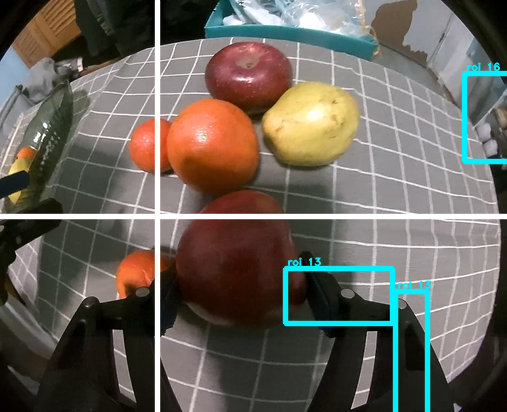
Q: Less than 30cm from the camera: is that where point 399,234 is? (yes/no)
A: Yes.
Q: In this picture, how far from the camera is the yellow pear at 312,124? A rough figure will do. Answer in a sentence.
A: The camera sees the yellow pear at 312,124 at a depth of 11cm.
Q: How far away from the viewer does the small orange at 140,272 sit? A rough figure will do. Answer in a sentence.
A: From the viewpoint of this photo, the small orange at 140,272 is 10cm away.
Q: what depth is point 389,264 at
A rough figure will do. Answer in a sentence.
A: Point 389,264 appears at a camera distance of 12cm.
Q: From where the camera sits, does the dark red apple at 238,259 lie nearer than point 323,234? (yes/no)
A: Yes.
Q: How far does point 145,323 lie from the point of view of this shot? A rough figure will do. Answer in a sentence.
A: From where the picture was taken, point 145,323 is about 6cm away.
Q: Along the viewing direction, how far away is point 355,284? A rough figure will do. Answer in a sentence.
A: The image puts point 355,284 at a depth of 12cm.
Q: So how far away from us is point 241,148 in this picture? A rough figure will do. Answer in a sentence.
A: The distance between the lens and point 241,148 is 11cm.
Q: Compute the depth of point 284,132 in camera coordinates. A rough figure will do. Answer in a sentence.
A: In this image, the depth of point 284,132 is roughly 12cm.
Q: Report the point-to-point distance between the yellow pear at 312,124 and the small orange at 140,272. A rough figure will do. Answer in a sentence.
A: From the yellow pear at 312,124 to the small orange at 140,272 it is 14cm.
